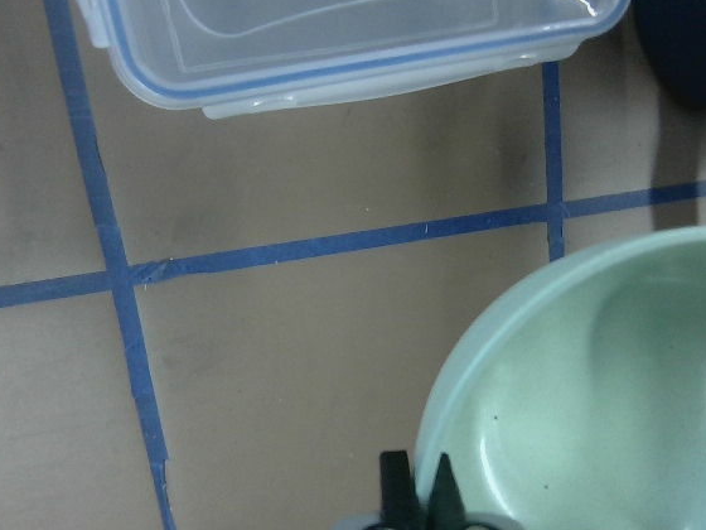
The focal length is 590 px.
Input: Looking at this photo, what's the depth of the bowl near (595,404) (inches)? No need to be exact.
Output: 7
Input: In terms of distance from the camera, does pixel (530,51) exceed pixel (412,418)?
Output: No.
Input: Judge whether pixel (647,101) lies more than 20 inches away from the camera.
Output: No.
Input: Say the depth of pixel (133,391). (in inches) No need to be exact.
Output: 12
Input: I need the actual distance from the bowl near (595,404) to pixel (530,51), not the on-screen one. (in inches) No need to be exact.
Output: 6
